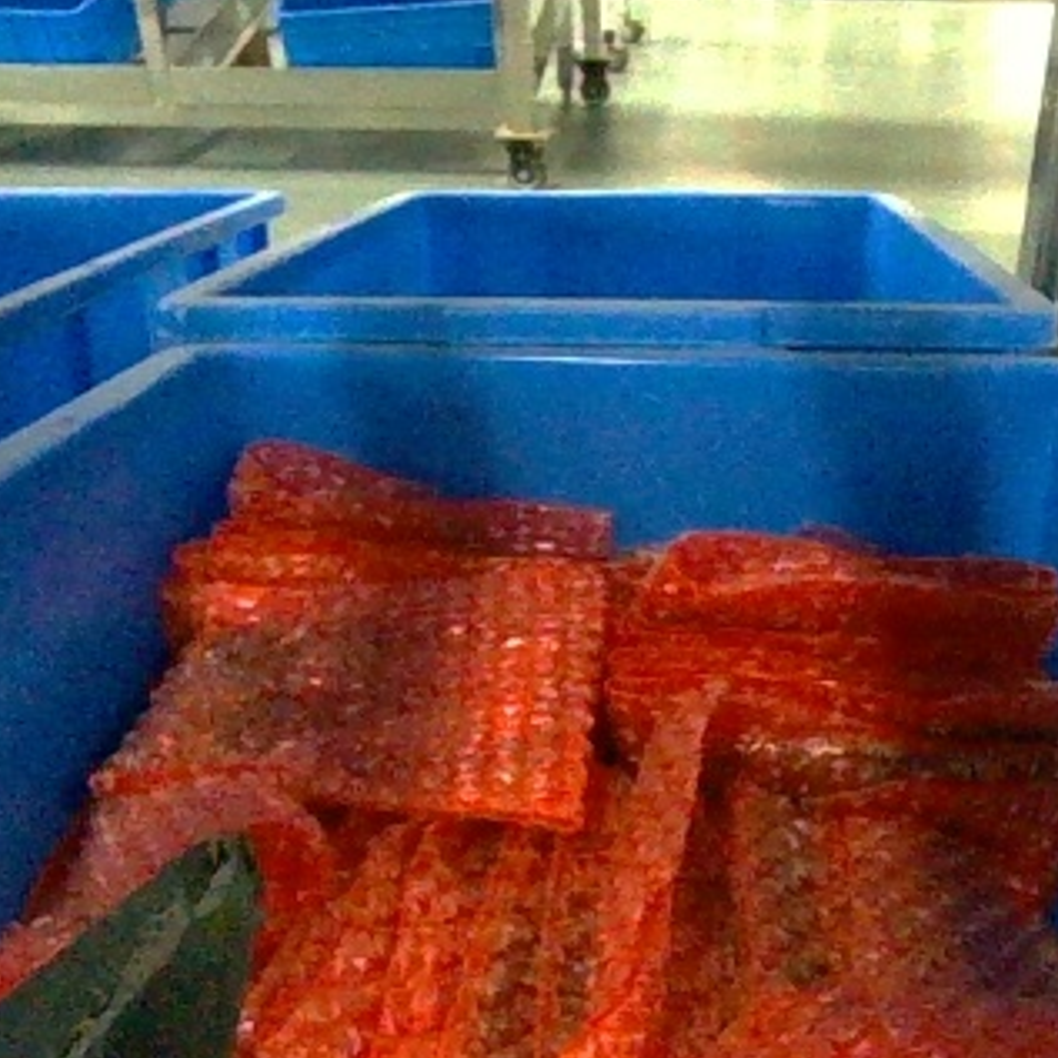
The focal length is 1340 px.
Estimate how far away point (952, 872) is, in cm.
38.5
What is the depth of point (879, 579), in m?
0.43
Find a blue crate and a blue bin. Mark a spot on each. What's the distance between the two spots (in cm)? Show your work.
Blue crate: pixel (435, 268), depth ≈ 92.1 cm
Blue bin: pixel (45, 328), depth ≈ 62.1 cm
Difference across the image ≈ 16.1 cm
Depth difference = 92.1 − 62.1 = 30.0 cm
Straight-line distance = √(difference across the image² + depth difference²) = √(16.1² + 30.0²) = 34.0 cm
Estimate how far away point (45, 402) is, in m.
0.62
